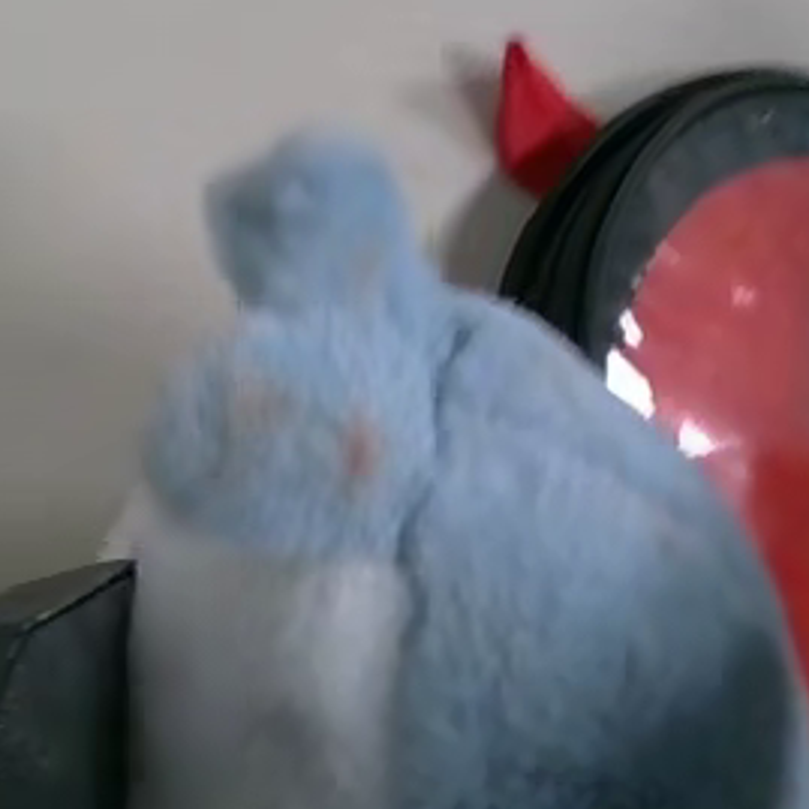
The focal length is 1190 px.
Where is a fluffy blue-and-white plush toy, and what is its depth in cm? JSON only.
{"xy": [476, 783], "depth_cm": 8.0}
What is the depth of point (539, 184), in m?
0.194
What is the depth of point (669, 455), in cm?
9.7
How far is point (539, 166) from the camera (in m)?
0.197
